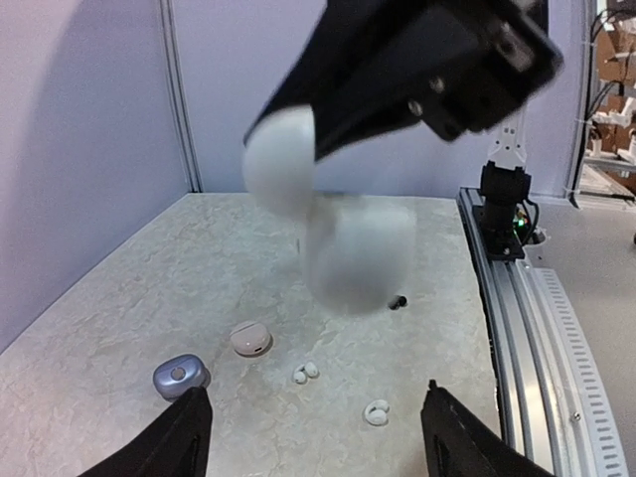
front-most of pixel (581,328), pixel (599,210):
pixel (581,328)
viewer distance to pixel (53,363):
14.2 inches
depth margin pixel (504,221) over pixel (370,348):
6.2 inches
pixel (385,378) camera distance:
13.3 inches
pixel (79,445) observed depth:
10.1 inches
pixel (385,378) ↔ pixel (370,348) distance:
1.9 inches
